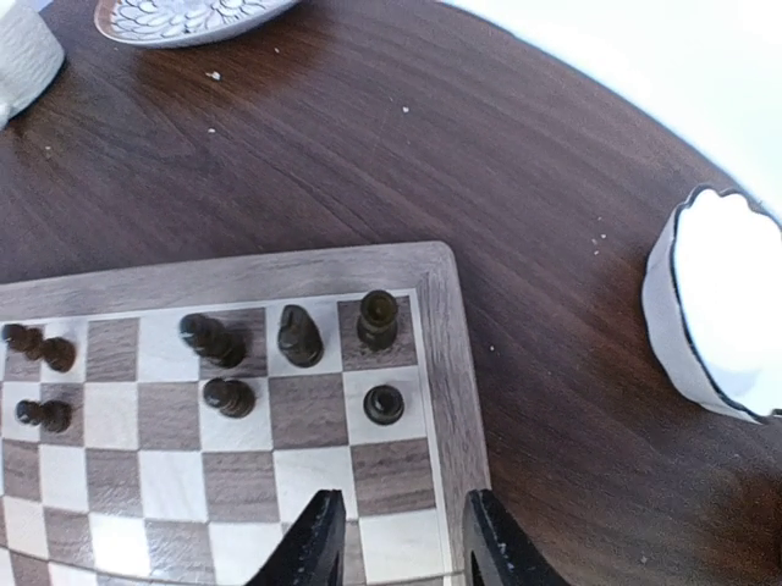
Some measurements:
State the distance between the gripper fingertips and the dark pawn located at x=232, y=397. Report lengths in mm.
75 mm
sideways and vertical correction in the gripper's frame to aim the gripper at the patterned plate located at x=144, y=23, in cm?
left: 21.4 cm / up: 19.0 cm
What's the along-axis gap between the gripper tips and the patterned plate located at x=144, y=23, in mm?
258 mm
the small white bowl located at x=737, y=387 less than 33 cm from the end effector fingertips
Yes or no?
yes
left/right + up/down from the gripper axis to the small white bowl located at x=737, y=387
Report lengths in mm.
right: 201 mm / down: 41 mm
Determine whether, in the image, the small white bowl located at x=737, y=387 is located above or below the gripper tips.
above
